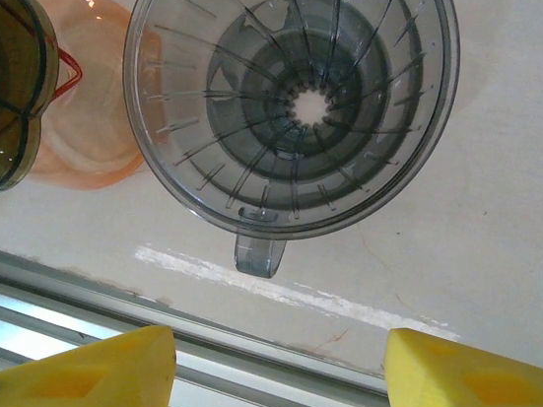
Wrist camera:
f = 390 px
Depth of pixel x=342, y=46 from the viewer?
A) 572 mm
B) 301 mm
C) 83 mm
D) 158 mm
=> D
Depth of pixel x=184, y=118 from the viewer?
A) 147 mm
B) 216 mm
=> A
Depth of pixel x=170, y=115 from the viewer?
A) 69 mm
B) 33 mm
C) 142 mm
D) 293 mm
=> C
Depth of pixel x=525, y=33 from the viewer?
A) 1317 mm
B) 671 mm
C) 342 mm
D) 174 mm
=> D
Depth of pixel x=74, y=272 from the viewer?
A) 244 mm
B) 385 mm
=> A
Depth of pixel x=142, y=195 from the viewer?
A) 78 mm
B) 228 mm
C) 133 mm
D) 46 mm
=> B
